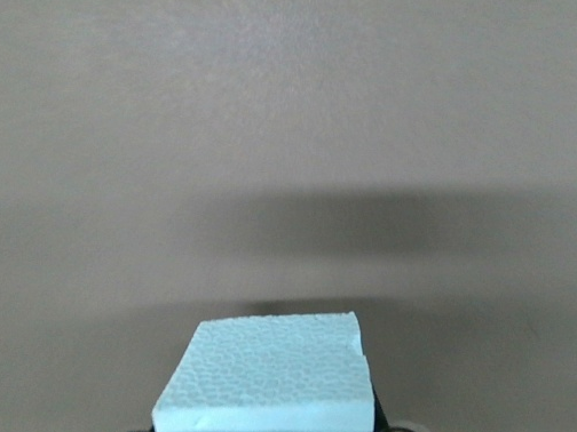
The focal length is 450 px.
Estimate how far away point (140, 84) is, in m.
0.19
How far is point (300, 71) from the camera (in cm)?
18.5
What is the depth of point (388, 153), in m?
0.19
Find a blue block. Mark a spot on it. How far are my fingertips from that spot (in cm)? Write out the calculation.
Where the fingertips would meet: at (279, 419), depth: about 16.4 cm
Blue block: at (263, 413), depth: about 11.3 cm
Forward = object depth - fingertip depth = 11.3 - 16.4 = -5.1 cm
Right of the fingertips: about -0.1 cm
Down from the fingertips: about -2.1 cm
Straight-line distance = sqrt(forward^2 + right^2 + down^2) = sqrt((-5.1)^2 + (-0.1)^2 + (-2.1)^2) = 5.5 cm
